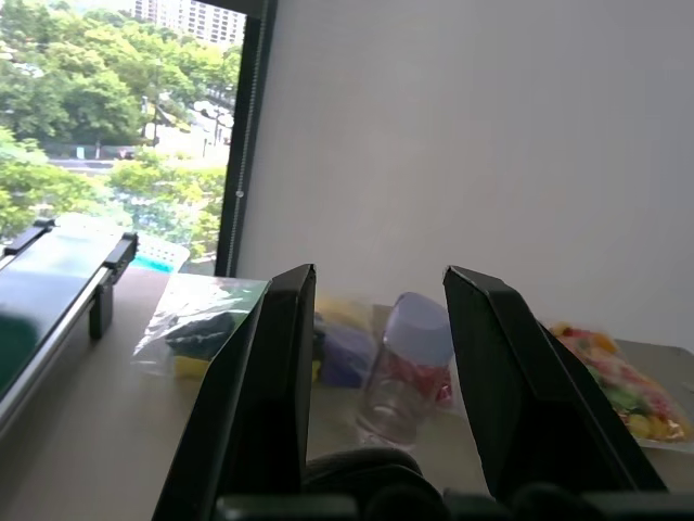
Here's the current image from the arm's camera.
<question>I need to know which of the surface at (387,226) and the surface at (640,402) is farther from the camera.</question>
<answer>surface at (387,226)</answer>
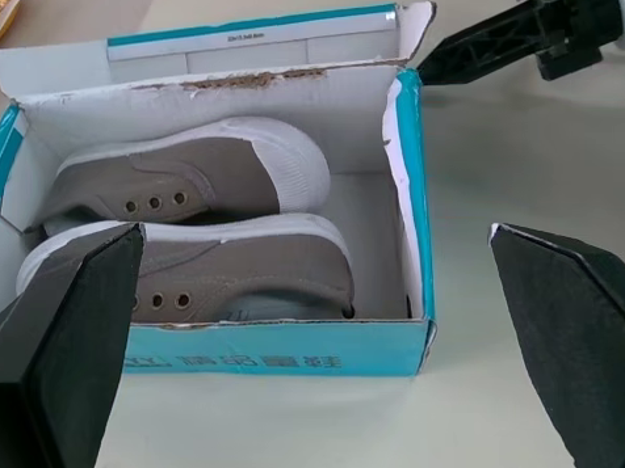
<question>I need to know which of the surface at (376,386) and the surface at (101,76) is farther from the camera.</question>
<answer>surface at (101,76)</answer>
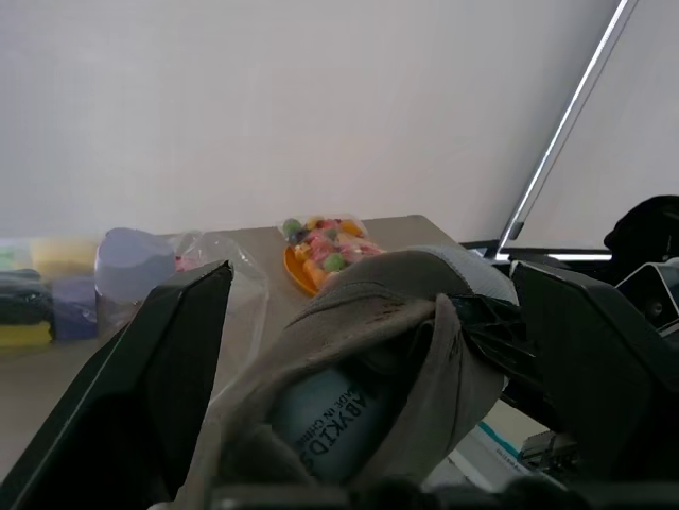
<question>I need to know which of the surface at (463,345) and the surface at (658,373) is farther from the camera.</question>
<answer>surface at (463,345)</answer>
